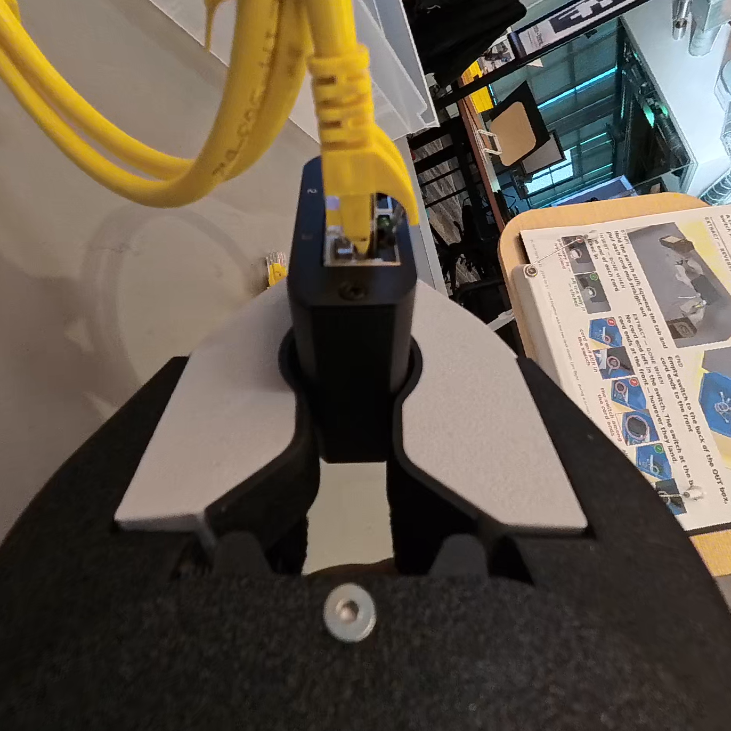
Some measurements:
1. Work out how far pixel [133, 220] is from the camera's viewpoint. (Unit: cm)
18.2
2. How much distance separates the camera from pixel [669, 512]? (Unit: cm)
6.8
3. Is pixel [187, 46] less than 19 cm from the camera?
no
4. please estimate depth for pixel [443, 247]
(Unit: cm)
314.5
5. How far back from pixel [391, 266] is pixel [432, 181] along the optical axis? (Unit: cm)
396.1
6. Compute the depth of pixel [15, 456] in camera coordinates. (Unit: cm)
12.9
7. Measure how far pixel [432, 181] and pixel [391, 266] are from each other. (Unit: cm)
439.9
8. how far pixel [669, 512] from pixel [133, 220]
(Unit: cm)
20.6
